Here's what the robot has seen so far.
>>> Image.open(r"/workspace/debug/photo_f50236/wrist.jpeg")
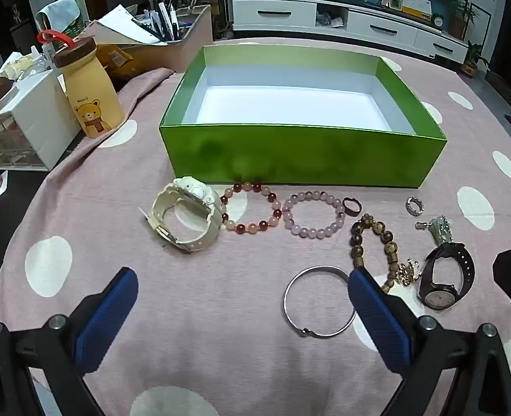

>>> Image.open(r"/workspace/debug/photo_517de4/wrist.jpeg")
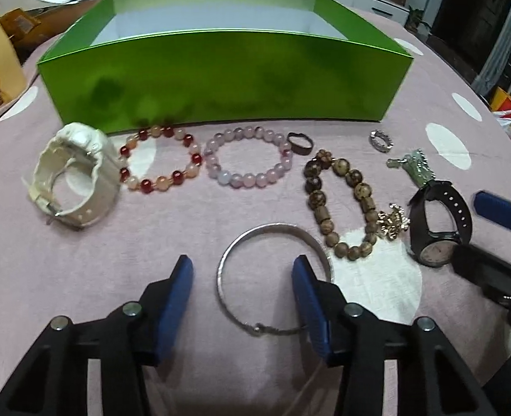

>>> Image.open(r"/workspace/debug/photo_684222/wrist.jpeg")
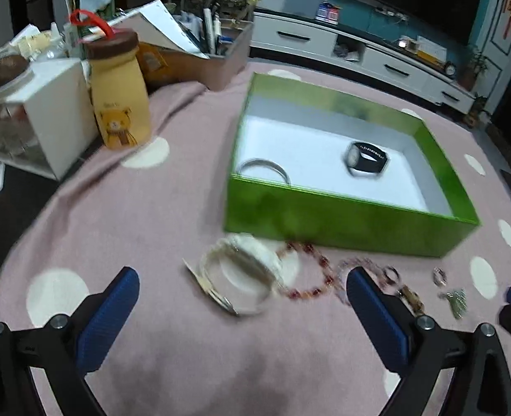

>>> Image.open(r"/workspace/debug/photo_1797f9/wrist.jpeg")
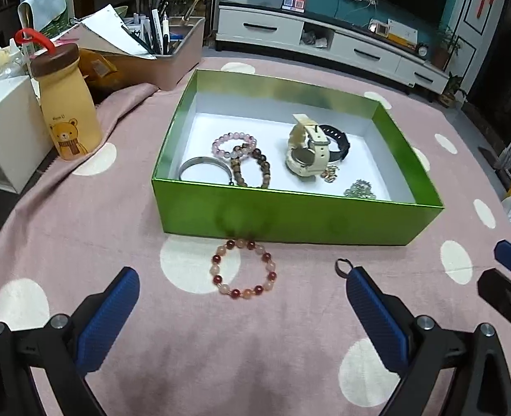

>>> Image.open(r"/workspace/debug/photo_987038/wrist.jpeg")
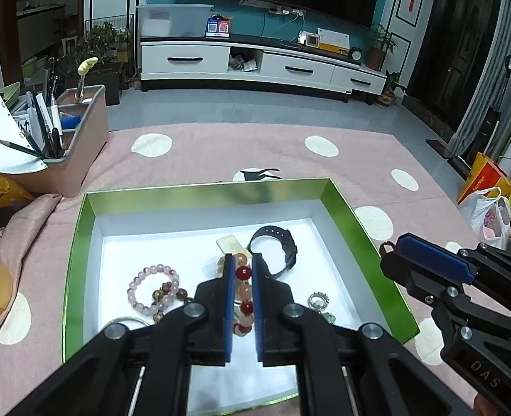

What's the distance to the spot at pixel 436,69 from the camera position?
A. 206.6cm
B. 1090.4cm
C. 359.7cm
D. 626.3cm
A
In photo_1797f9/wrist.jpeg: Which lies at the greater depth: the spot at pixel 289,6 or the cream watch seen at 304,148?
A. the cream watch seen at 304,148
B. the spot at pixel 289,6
B
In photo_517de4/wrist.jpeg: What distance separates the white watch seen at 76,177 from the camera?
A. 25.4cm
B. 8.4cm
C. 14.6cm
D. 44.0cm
C
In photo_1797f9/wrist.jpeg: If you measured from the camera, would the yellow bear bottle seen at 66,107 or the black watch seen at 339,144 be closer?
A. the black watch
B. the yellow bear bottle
B
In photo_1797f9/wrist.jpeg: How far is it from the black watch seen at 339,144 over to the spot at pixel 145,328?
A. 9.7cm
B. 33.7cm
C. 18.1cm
B
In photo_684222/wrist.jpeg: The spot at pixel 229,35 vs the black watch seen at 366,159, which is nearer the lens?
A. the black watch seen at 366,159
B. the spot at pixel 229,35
A
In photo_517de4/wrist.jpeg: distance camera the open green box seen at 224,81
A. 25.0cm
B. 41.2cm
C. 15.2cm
C
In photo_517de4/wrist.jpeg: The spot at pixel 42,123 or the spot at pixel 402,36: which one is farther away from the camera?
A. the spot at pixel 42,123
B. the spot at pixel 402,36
B
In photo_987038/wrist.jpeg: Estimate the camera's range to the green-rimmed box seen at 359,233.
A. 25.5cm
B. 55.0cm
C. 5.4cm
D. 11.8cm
A
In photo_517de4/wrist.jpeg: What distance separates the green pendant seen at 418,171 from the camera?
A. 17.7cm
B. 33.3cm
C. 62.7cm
A
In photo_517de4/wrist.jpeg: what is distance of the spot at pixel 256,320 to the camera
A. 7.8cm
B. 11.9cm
B
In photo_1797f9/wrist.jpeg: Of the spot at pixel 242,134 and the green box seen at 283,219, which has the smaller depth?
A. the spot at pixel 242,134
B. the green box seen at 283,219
B
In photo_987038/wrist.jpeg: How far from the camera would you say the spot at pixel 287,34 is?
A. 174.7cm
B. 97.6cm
A
